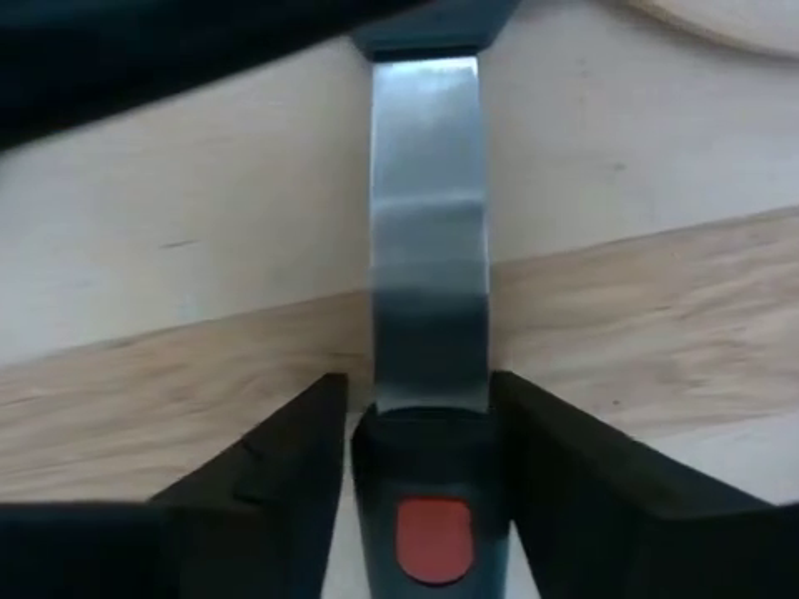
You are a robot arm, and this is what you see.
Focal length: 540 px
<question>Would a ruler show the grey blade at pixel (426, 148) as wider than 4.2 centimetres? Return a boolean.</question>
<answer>False</answer>
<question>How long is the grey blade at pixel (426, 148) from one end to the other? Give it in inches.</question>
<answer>~2.0 inches</answer>
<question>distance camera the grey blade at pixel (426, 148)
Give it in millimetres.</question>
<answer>~77 millimetres</answer>
